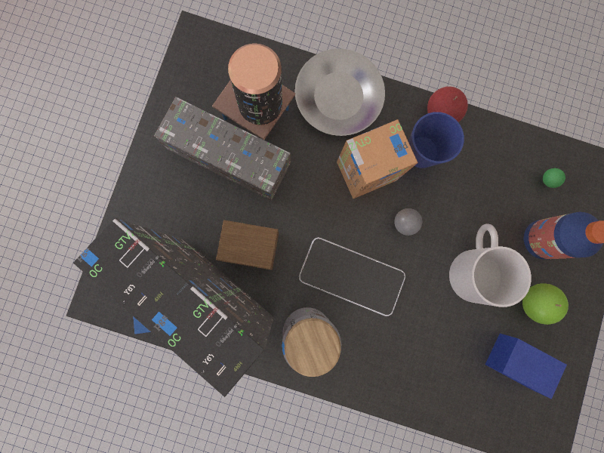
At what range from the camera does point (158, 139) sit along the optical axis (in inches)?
25.53

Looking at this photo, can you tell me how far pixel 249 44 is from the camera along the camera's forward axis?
0.543 meters

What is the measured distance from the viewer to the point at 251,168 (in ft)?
2.101

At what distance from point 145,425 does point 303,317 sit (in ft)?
4.249

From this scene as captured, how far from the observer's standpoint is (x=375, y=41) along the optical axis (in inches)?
68.80

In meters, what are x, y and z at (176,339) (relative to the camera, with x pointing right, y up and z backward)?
(-0.114, -0.103, -0.397)

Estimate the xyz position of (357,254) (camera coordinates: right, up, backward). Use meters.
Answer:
(0.088, -0.044, -0.695)

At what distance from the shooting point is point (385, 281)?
0.692 meters

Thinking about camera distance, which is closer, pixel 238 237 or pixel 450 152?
pixel 238 237

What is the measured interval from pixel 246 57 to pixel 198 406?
1.381 meters

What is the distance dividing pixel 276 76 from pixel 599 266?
602mm

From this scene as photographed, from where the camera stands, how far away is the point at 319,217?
707 millimetres

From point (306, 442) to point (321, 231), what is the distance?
1.165 m

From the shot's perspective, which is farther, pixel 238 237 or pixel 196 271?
pixel 238 237

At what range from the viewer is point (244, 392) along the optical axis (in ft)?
5.210

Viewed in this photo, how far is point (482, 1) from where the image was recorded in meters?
1.782

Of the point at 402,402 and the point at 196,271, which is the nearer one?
the point at 196,271

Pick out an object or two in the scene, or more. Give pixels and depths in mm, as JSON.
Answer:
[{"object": "can", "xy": [257, 83], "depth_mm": 537}, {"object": "plate", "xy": [340, 92], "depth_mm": 726}, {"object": "ball", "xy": [553, 177], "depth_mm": 697}, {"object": "block", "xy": [248, 244], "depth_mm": 627}]
